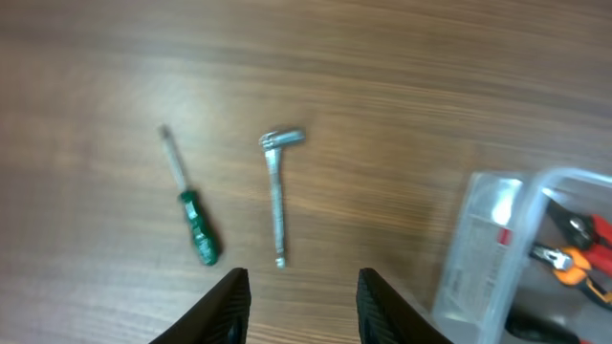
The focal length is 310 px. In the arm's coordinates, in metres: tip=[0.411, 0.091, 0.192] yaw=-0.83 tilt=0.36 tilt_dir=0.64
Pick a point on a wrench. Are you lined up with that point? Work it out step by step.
Wrench: at (277, 200)
Where the gripper would land: (298, 187)
Offset right in the picture ≈ -0.020 m
Offset up in the picture ≈ -0.013 m
Picture right, in the arm's axes = (cos(yaw), sin(yaw)) = (cos(-0.83), sin(-0.83)) = (0.675, -0.738)
Picture up, in the arm's axes = (-sin(yaw), cos(yaw)) = (0.738, 0.675)
Move = offset right * picture right + offset up * picture up = -0.020 * (0.675, -0.738) + (-0.013) * (0.738, 0.675) = (-0.023, 0.006) m
Target = tip + move = (0.411, 0.091) + (-0.023, 0.006) = (0.388, 0.097) m
Distance to move = sqrt((-0.023)^2 + 0.006^2) = 0.024 m
Lined up (within 0.02 m)? 0.024 >= 0.02, so no
